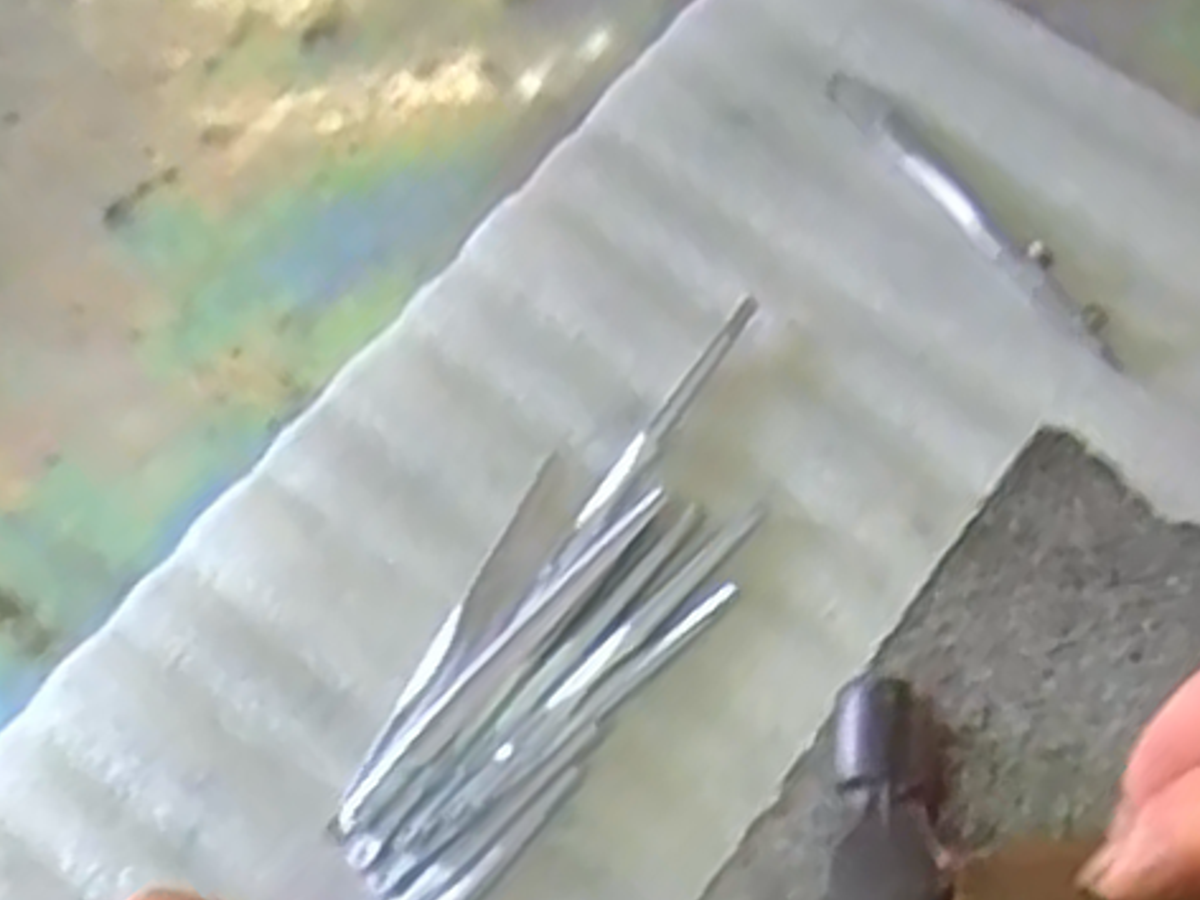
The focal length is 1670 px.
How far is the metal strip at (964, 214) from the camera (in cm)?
41.9
